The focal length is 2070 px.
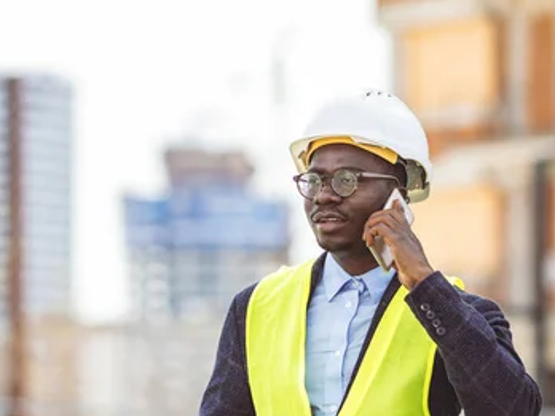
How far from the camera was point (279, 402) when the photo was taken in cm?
402

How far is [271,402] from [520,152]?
35.6m

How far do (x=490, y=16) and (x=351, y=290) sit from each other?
3672 centimetres

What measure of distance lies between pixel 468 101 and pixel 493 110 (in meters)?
0.79

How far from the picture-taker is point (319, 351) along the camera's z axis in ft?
13.3

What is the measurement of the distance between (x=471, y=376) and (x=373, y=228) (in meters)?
0.35

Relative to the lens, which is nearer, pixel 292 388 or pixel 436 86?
pixel 292 388

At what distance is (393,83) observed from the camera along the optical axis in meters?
42.9

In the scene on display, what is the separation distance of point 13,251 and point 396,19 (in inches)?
376

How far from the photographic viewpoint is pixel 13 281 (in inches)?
1519

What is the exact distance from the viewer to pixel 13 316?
3822 cm

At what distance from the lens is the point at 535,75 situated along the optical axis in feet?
132

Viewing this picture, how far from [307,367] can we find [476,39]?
122 feet

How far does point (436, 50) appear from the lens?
41776 mm

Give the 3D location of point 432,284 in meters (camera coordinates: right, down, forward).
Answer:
(0.28, 0.14, 3.77)

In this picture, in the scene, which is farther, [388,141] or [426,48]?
[426,48]

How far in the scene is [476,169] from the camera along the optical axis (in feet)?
132

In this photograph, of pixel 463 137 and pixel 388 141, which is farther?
pixel 463 137

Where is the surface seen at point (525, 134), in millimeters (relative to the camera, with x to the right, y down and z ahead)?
(4747, -1404, 39824)

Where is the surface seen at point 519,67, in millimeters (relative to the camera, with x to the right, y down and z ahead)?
(4679, -2718, 40305)

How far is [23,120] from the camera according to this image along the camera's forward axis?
118ft
